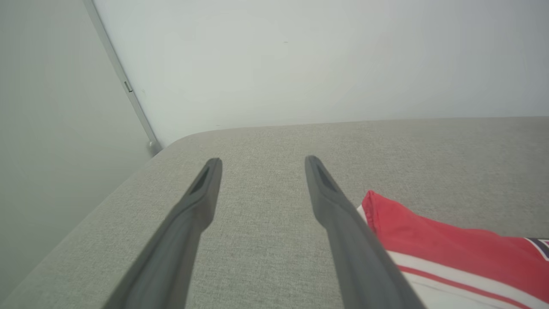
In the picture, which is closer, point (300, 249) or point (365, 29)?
point (300, 249)

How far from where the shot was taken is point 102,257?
0.769ft

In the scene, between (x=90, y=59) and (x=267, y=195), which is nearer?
(x=267, y=195)

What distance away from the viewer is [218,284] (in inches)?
7.46

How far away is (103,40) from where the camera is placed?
613 mm

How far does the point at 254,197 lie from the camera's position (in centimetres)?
27.3

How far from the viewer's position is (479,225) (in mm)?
193

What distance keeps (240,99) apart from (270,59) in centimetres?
15.5

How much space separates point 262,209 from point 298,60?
17.60 inches

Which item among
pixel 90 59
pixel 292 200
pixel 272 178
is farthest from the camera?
pixel 90 59

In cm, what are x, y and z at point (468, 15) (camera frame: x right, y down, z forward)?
(43.3, -29.8, 44.1)

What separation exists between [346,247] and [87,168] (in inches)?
30.42

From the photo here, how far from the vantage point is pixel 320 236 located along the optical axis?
8.38 inches

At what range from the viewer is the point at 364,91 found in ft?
1.871

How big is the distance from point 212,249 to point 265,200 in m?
0.082

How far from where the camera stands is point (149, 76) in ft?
2.233

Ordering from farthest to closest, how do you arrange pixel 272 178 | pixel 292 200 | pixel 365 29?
1. pixel 365 29
2. pixel 272 178
3. pixel 292 200

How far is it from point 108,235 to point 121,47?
64.0 cm

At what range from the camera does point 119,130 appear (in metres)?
0.683

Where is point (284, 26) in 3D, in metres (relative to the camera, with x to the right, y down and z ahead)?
(0.024, -0.310, 0.529)

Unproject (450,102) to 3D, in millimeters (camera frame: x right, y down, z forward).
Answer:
(465, -121, 540)

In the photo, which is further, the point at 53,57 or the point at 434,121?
the point at 53,57

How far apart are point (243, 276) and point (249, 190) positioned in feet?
0.371
